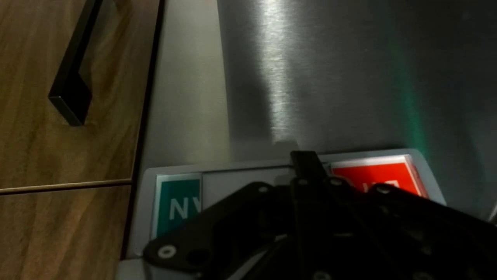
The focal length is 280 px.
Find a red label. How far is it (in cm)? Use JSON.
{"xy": [390, 173], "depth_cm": 18.0}
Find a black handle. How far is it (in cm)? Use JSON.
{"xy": [70, 95], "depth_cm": 21.5}
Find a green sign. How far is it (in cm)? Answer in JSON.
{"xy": [178, 204], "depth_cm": 16.6}
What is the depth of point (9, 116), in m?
0.233
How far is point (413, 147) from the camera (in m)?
0.195
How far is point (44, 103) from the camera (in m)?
0.242
